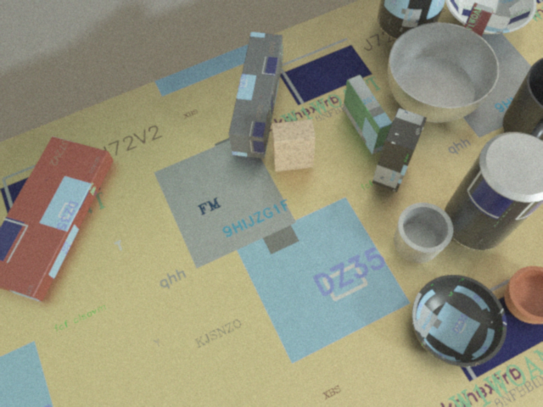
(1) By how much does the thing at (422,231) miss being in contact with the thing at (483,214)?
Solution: 0.3 inches
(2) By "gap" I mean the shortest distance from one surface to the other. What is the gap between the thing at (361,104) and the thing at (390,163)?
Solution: 0.2 inches
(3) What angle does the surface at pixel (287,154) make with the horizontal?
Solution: 90 degrees
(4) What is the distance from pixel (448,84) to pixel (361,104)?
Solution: 5.1 inches
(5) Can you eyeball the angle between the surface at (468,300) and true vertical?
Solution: 52 degrees
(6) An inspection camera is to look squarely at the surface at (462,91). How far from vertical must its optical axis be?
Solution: 0 degrees
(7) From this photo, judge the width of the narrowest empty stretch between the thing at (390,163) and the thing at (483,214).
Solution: 2.0 inches
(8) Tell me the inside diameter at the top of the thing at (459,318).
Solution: 3.0 inches
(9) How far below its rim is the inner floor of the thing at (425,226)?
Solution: 1.4 inches
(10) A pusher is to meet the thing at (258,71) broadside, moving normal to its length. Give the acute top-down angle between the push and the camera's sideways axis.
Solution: 13 degrees
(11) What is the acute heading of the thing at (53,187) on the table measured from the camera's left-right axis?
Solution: 72 degrees
